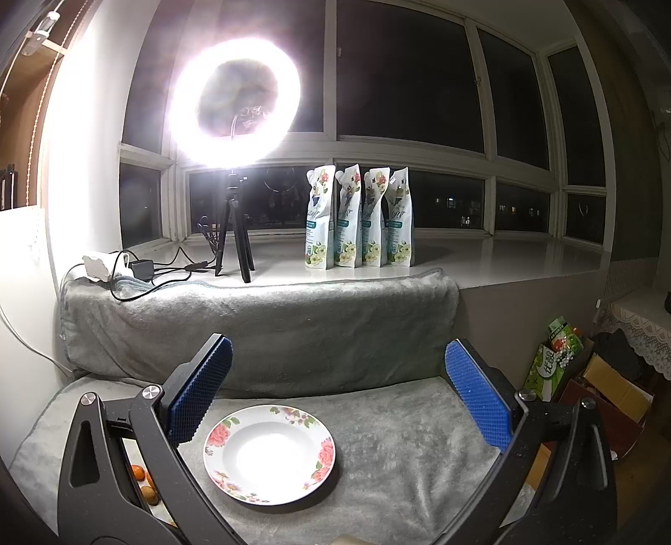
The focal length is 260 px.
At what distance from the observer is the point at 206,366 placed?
0.287 ft

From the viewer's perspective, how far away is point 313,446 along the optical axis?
293 mm

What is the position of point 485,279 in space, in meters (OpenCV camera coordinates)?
(0.309, 0.032, 0.477)

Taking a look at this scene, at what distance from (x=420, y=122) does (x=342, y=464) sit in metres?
1.378

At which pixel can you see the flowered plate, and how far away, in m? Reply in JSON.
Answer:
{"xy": [310, 472], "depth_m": 0.249}

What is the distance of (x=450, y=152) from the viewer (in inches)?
45.38

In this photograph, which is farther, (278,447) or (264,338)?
(264,338)

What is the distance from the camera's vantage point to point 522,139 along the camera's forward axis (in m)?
1.192

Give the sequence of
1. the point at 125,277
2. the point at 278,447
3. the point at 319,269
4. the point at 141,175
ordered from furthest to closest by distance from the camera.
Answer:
the point at 141,175 → the point at 319,269 → the point at 125,277 → the point at 278,447

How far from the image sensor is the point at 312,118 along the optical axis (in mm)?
1042

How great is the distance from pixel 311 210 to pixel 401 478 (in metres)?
0.544

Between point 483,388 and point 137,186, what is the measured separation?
1.150m

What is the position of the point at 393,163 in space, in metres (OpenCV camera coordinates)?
(0.264, -0.473, 1.127)

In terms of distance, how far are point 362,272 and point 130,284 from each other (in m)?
0.468

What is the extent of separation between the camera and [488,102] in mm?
1103

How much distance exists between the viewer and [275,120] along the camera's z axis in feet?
1.327

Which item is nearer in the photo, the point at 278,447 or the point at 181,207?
the point at 278,447

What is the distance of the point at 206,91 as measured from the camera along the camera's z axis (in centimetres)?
39.1
